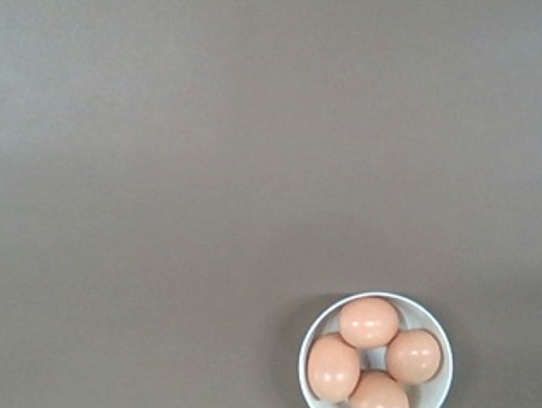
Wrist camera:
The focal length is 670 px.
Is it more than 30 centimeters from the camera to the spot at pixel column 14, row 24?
yep

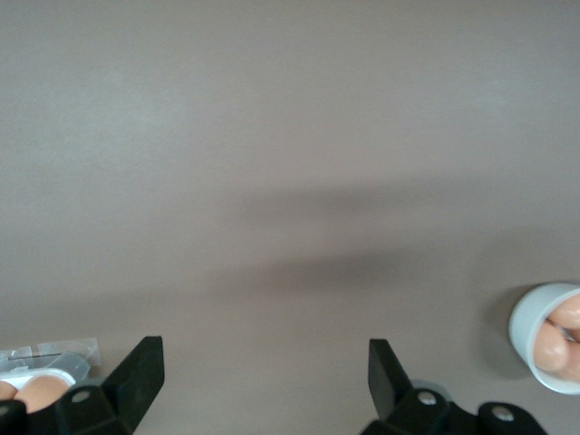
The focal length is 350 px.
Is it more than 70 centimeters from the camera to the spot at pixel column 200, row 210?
nope

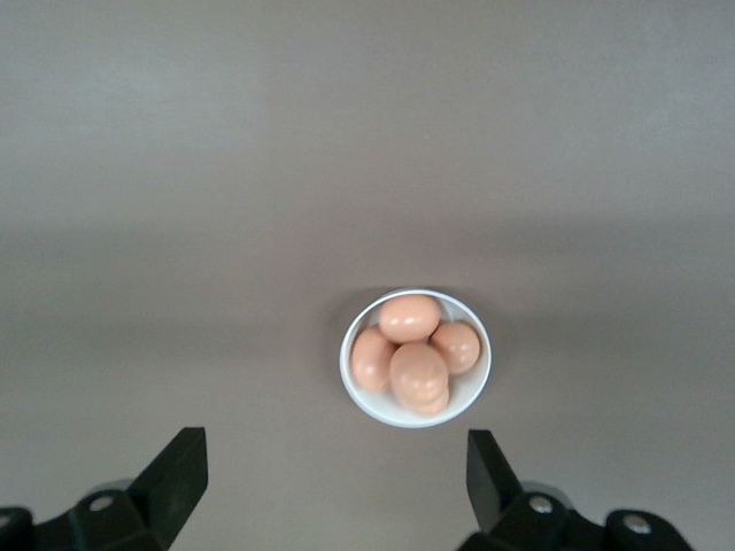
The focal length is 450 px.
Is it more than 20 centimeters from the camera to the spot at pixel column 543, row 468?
yep

